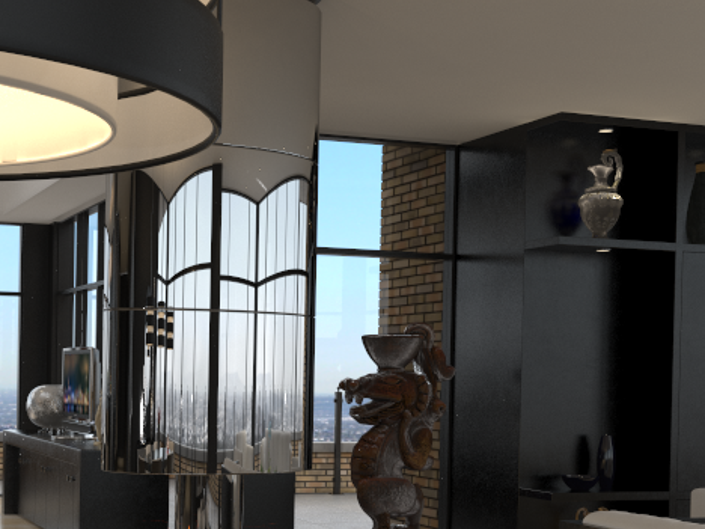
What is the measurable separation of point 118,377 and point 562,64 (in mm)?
2839

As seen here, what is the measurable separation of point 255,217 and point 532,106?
9.71 ft

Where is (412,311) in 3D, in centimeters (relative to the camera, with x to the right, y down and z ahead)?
(37, 30, 848)

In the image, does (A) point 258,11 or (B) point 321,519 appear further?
(B) point 321,519

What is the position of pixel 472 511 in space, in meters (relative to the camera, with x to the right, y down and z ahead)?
(0.74, 1.52, 8.18)

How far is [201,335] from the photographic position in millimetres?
4733

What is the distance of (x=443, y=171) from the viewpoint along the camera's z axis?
864 centimetres

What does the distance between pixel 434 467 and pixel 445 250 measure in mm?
1381

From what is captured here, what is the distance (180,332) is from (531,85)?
2.89m

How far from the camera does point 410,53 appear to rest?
6.25 meters

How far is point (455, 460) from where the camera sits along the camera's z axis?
27.6 feet

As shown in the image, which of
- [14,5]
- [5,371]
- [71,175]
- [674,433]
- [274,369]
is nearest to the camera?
[14,5]

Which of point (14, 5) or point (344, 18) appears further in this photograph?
point (344, 18)

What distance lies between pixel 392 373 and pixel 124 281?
10.6ft

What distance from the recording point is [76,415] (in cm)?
1011

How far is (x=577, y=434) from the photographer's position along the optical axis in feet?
25.9

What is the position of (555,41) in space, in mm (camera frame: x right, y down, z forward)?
(873, -961, 6050)

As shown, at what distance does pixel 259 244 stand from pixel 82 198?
6691 millimetres

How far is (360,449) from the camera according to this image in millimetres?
7683

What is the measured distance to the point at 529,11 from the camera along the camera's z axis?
5.57 metres

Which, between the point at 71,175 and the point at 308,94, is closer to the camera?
the point at 71,175

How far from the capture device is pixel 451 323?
28.0 feet

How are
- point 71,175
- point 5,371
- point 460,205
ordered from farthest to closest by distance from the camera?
1. point 5,371
2. point 460,205
3. point 71,175
